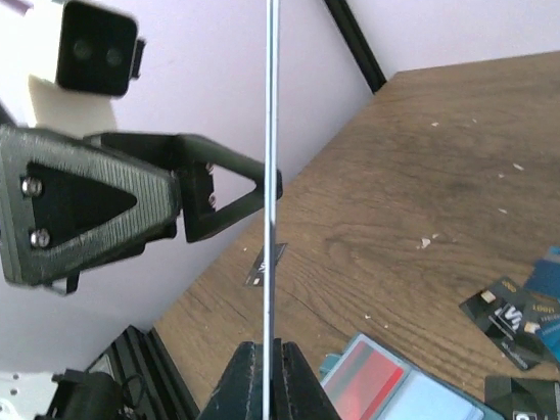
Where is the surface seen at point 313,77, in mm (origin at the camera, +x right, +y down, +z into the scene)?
(68, -276, 839)

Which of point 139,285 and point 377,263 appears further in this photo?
point 139,285

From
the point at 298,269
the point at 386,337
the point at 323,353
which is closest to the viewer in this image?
the point at 386,337

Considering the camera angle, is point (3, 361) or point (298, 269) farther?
point (3, 361)

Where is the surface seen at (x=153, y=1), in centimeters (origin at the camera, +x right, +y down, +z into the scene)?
(-20.9, -34.5, 65.6)

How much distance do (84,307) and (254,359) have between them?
71.9cm

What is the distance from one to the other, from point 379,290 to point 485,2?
481mm

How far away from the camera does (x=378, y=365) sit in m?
0.377

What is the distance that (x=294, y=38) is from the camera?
0.800 m

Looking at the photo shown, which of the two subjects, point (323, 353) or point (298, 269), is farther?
point (298, 269)

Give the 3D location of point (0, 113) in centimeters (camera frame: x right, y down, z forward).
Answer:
(-16.4, -5.7, 22.6)

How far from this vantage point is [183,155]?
227 mm

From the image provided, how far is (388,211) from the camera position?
55.3 centimetres

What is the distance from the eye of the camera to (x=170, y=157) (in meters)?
0.231

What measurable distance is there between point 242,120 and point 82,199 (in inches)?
24.75

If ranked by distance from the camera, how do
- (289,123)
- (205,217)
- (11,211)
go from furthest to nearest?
1. (289,123)
2. (205,217)
3. (11,211)

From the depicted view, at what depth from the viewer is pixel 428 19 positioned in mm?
716

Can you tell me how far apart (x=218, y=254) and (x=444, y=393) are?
55.1cm

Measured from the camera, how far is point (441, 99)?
68.2 cm

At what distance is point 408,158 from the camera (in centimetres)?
61.6

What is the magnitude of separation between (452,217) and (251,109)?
17.62 inches

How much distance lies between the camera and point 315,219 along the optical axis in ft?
2.107

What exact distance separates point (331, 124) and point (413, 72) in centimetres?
19.1
